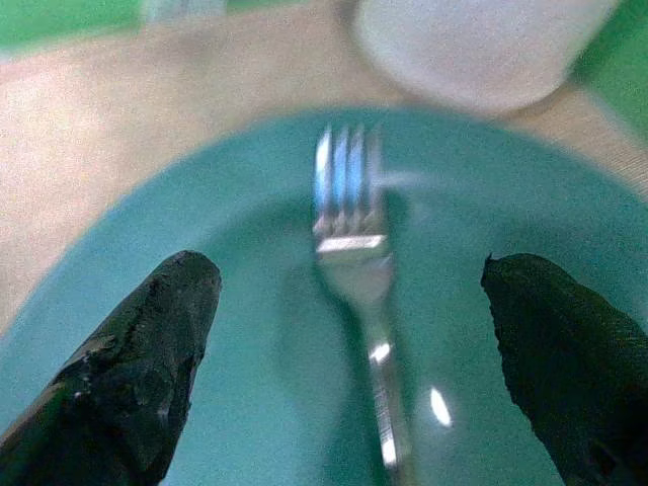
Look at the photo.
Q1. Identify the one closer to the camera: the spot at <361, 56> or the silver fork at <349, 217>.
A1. silver fork at <349, 217>

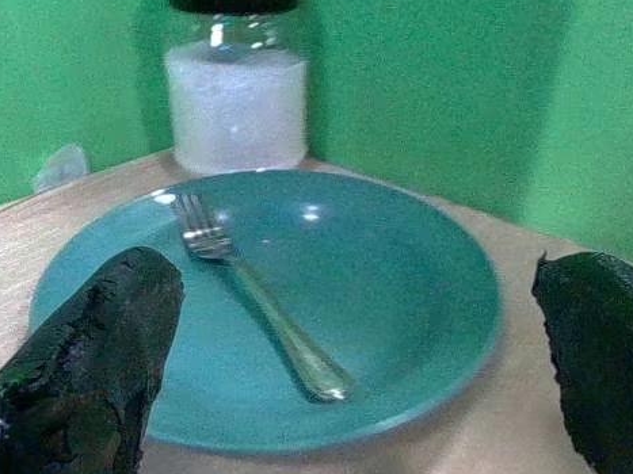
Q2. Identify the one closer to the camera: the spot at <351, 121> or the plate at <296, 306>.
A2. plate at <296, 306>

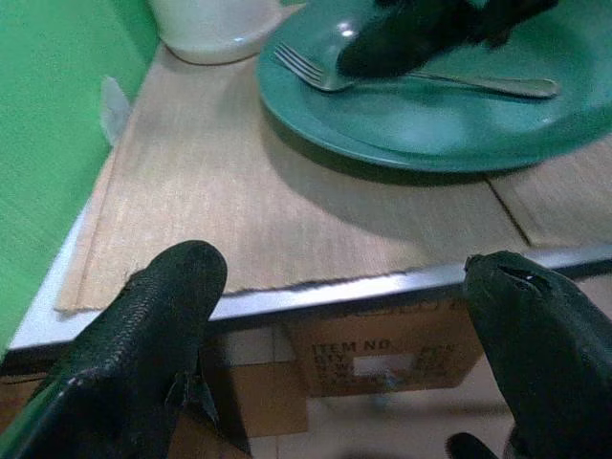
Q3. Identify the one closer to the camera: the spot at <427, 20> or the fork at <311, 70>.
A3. spot at <427, 20>

